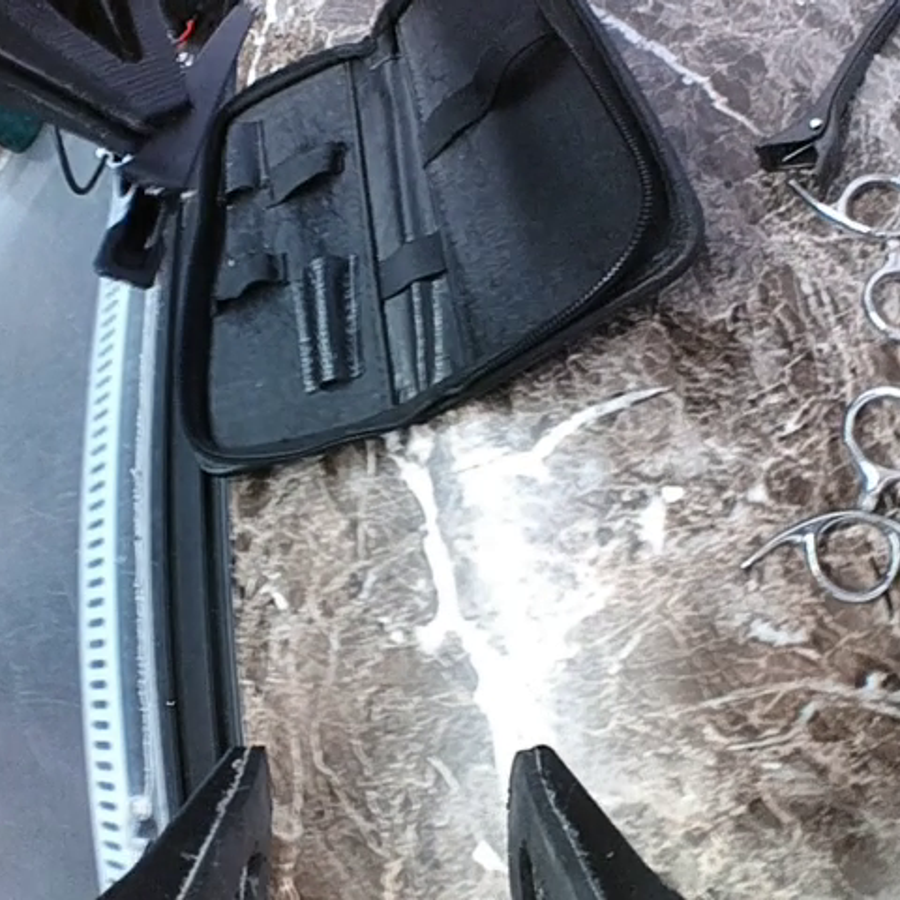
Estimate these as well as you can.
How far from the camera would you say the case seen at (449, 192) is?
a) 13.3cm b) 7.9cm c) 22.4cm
c
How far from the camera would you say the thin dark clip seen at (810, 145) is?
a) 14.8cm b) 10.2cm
a
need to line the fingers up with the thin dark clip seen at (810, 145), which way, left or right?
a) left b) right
b
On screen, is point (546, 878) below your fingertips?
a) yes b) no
a
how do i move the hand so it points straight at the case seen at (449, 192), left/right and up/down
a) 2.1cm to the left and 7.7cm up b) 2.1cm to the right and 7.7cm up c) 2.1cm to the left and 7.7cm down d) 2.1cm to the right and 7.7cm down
b
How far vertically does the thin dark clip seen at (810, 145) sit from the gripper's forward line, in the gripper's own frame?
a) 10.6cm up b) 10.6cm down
a
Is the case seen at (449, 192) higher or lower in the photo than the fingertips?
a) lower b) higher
b
